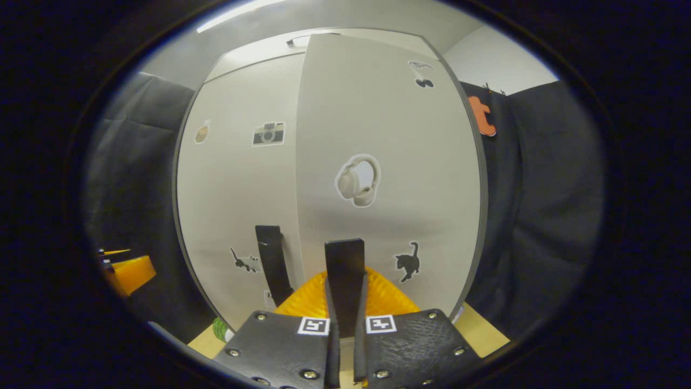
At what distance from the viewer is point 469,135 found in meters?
0.194

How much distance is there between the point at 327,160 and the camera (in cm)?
19.6

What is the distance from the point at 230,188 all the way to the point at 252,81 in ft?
0.663

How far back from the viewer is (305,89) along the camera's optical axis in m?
0.193

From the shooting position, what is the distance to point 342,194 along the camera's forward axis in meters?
0.198

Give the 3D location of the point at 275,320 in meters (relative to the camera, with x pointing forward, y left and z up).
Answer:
(0.061, 0.036, -0.069)

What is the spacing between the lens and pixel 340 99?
0.629ft

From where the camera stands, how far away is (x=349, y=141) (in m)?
0.195

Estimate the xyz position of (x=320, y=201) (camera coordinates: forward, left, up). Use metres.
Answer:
(0.198, 0.030, -0.003)

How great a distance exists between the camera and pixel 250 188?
198 millimetres

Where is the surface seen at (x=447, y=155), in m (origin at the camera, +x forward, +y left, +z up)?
(0.198, -0.136, 0.066)

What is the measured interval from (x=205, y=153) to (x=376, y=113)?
256mm

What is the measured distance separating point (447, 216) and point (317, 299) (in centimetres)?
19.4

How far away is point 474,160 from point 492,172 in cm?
68.8

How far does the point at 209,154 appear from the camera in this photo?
190 mm

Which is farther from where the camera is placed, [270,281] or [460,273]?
[460,273]

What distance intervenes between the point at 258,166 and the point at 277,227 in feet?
0.308

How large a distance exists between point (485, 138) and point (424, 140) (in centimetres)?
77.9

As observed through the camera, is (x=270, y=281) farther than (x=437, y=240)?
No

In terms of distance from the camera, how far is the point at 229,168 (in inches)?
7.64
